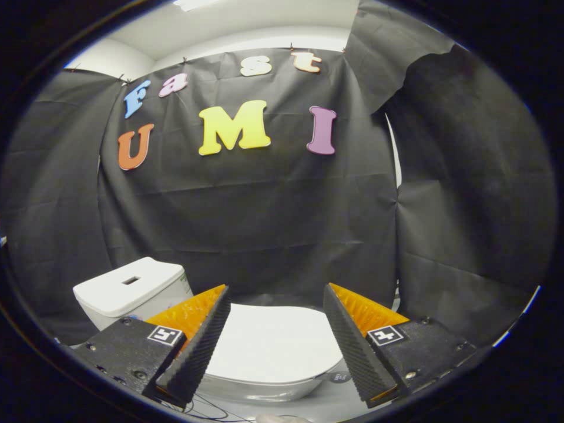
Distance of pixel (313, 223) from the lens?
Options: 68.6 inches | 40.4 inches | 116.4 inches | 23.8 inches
40.4 inches
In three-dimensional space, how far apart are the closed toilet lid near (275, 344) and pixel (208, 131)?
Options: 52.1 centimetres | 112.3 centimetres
112.3 centimetres
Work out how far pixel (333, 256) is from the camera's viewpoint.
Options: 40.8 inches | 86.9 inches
40.8 inches
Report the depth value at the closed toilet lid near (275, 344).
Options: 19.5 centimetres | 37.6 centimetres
37.6 centimetres
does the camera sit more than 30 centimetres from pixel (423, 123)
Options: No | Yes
Yes
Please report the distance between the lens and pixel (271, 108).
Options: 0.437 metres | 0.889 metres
0.889 metres
